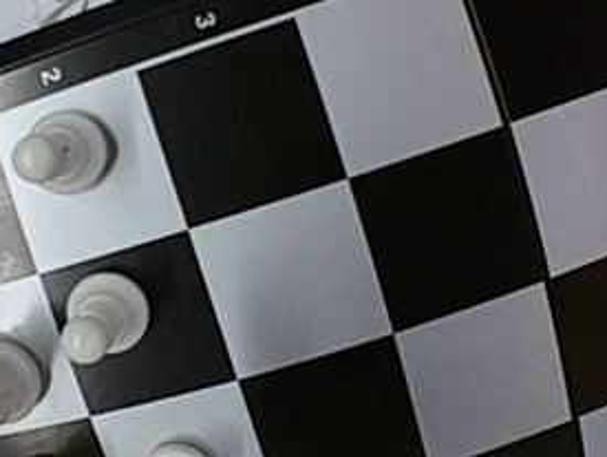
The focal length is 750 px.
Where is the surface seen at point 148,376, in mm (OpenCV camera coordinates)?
(-30, 30, 146)

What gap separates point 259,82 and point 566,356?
0.271ft

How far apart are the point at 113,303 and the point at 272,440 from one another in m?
0.043

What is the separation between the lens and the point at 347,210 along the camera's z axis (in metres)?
0.142

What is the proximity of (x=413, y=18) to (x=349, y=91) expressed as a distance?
18 millimetres

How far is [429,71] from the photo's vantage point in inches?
5.43

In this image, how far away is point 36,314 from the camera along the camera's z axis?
0.470 ft

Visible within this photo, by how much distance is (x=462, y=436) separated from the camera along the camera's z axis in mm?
150

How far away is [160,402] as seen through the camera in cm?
14.7

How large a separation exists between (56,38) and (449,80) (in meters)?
0.075

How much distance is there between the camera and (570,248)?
0.144 metres

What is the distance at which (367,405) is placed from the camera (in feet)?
0.486

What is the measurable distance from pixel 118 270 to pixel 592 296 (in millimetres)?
95

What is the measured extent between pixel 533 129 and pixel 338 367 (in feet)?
0.193

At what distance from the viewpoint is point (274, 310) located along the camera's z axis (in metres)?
0.144

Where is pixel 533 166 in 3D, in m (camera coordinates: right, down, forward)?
(0.045, -0.011, 0.142)

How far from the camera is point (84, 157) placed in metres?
0.128

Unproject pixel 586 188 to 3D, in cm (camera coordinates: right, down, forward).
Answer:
(5.6, -0.7, 14.3)
